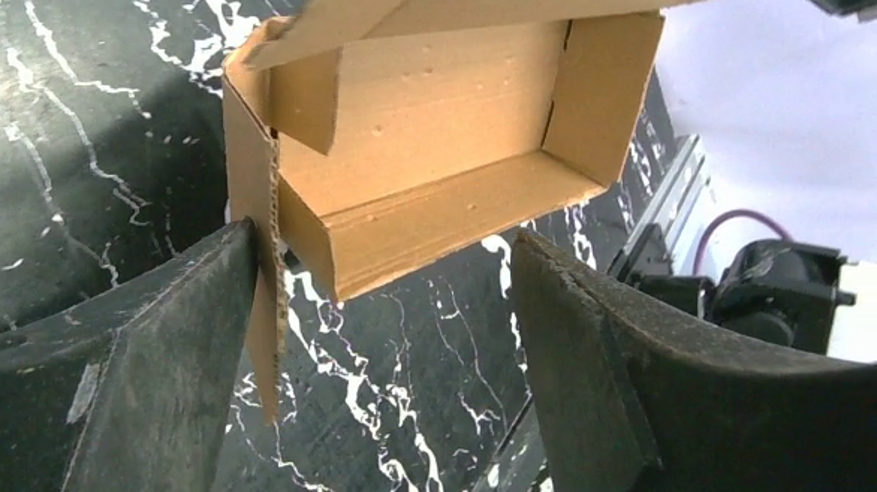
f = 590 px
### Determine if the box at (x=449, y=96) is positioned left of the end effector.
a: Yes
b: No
b

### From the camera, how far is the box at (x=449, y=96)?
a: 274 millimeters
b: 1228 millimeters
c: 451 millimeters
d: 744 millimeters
a

